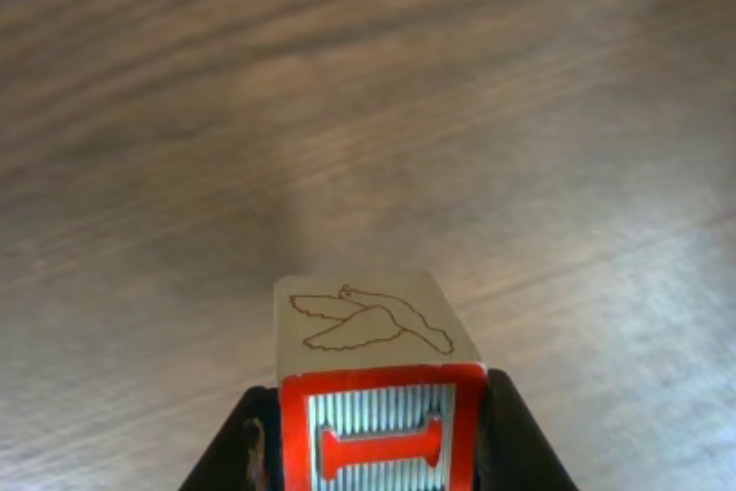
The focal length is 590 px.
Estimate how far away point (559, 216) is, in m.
0.149
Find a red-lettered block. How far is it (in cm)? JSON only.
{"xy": [383, 372], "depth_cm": 8.2}
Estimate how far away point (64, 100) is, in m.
0.135
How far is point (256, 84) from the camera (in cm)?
13.8
